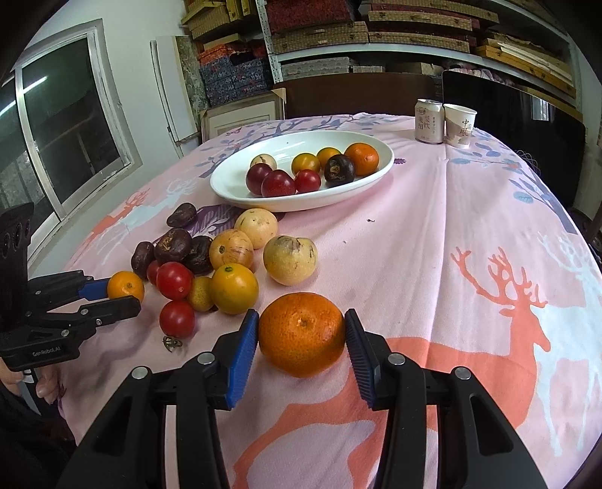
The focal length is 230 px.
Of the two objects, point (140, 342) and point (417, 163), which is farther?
point (417, 163)

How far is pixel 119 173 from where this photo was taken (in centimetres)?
100.5

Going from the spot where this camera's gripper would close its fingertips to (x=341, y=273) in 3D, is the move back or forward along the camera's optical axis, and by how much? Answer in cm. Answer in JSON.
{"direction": "forward", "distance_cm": 5.3}

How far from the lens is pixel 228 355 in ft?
0.256

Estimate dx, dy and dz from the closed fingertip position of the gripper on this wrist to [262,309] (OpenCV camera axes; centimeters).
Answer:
(-3.2, 0.3, 4.1)

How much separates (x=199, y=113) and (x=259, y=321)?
1.764m

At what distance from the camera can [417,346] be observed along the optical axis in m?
0.124

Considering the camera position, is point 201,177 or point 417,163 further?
point 201,177

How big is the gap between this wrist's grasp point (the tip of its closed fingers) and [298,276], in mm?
45

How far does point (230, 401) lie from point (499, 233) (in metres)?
0.260

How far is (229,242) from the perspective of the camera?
186 mm

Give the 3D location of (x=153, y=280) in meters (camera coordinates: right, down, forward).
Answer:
(-0.145, 0.024, 0.192)

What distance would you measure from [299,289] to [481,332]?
141 millimetres

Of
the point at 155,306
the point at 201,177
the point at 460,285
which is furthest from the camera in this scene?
the point at 201,177

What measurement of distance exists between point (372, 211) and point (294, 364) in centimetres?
18.3

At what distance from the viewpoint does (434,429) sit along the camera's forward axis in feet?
0.275

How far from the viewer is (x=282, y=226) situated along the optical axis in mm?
245

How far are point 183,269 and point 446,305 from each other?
0.197 meters

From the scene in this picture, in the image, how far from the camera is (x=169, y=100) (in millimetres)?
1089

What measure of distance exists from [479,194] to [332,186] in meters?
0.192

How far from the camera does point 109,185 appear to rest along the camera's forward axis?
3.086 feet

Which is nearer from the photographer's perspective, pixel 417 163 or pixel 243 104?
pixel 417 163

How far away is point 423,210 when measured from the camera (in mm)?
222

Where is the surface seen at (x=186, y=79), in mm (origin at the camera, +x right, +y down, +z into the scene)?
(-816, -1241, 1110)

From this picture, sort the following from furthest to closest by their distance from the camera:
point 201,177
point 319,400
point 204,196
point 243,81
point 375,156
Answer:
1. point 243,81
2. point 201,177
3. point 204,196
4. point 375,156
5. point 319,400

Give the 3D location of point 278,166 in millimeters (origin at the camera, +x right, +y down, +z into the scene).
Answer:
(-38, -145, 354)

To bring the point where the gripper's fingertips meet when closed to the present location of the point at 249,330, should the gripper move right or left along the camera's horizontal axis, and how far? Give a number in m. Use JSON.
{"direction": "left", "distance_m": 0.025}
